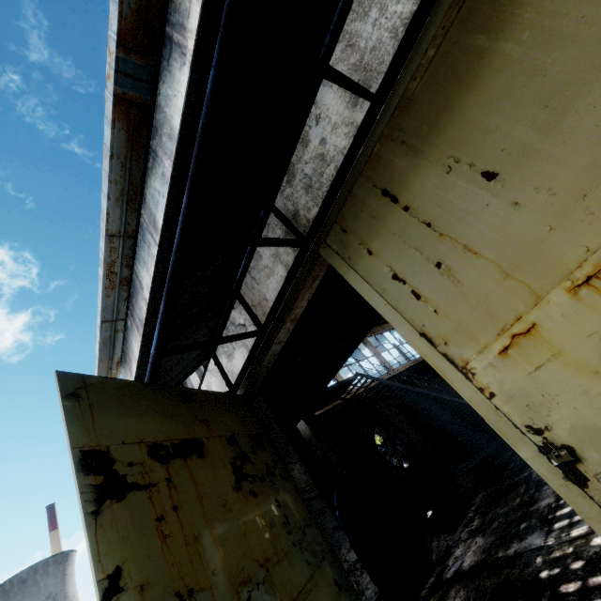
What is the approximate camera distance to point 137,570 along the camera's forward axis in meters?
1.85

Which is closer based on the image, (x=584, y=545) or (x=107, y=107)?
(x=584, y=545)

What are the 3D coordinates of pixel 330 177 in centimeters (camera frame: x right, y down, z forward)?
(31, -127, 312)

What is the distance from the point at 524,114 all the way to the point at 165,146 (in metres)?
6.22

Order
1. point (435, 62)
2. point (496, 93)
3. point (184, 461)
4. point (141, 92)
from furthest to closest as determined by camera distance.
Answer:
point (141, 92)
point (184, 461)
point (435, 62)
point (496, 93)

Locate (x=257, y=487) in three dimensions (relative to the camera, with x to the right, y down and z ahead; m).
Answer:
(-0.48, 2.12, 3.41)

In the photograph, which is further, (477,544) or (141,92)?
(141,92)

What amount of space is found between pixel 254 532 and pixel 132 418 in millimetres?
1592

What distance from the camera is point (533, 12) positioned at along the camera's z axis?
5.98 feet

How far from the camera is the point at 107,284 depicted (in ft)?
28.1

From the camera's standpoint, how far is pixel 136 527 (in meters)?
2.03

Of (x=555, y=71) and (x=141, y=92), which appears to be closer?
(x=555, y=71)

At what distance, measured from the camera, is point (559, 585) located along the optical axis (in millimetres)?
3229

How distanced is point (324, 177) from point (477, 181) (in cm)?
152

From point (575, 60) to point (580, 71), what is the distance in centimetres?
8

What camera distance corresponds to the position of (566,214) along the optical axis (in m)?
1.81

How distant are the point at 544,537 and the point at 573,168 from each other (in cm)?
499

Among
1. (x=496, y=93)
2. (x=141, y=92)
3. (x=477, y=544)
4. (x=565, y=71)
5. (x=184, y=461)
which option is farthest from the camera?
(x=141, y=92)

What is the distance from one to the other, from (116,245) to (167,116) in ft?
12.3

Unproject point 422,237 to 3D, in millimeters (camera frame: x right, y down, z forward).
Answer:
(994, -518, 2455)

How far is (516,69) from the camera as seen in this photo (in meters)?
1.91

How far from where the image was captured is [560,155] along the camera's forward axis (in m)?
1.80

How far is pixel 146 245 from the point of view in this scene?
7559mm
